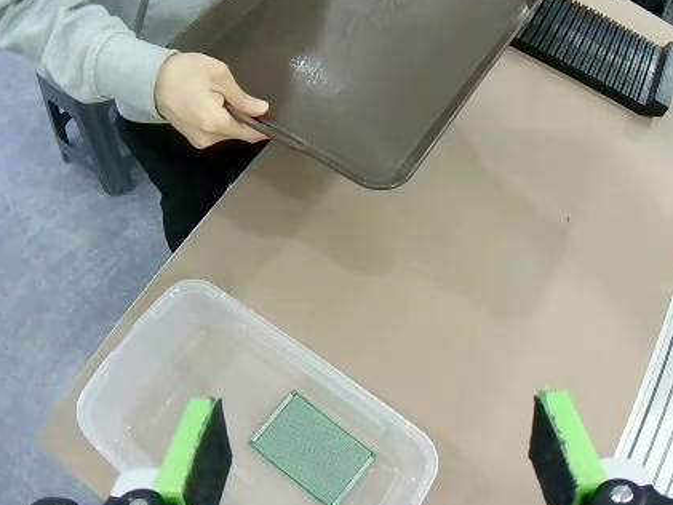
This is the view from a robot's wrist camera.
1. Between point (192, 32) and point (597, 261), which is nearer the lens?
Point (192, 32).
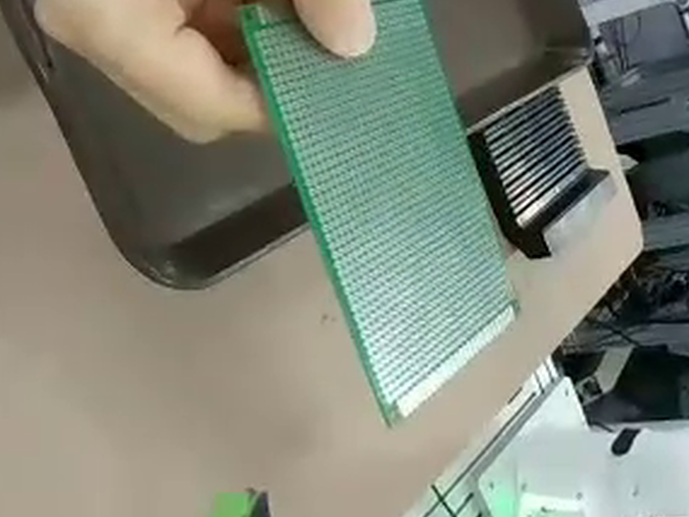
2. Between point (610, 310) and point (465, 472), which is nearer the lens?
Point (465, 472).
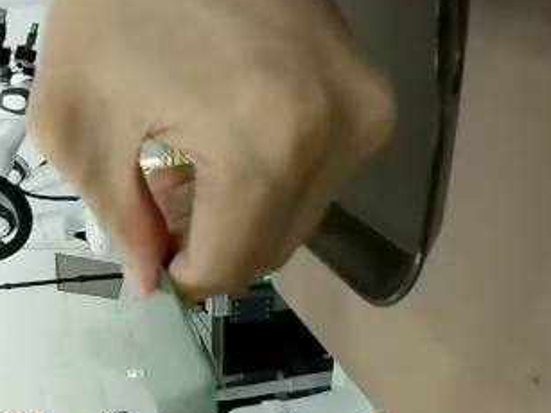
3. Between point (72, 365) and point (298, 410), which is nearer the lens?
Point (298, 410).
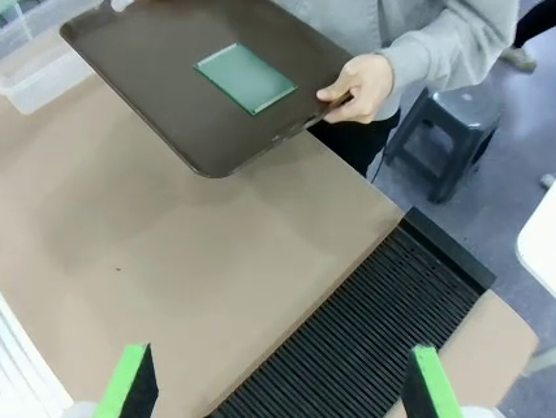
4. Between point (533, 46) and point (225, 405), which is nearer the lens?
Point (225, 405).
